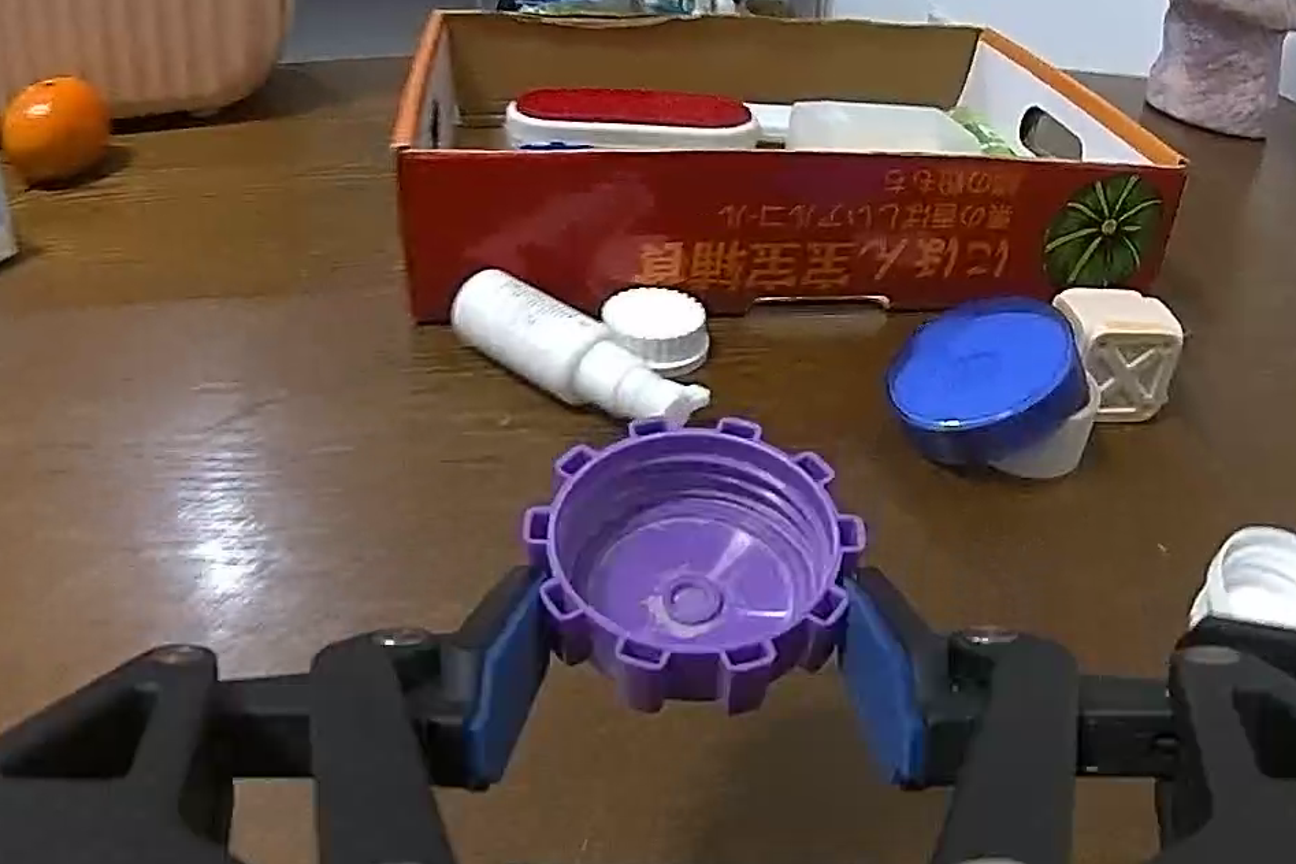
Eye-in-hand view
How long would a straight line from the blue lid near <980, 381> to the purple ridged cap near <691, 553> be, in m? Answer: Looks like 0.193 meters.
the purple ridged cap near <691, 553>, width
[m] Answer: I'd say 0.044 meters.
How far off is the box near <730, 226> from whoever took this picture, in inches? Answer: I'd say 15.0 inches.
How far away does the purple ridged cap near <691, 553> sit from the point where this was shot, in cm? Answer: Looks like 15.3 centimeters.
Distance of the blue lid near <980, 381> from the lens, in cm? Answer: Around 32.2 centimeters.
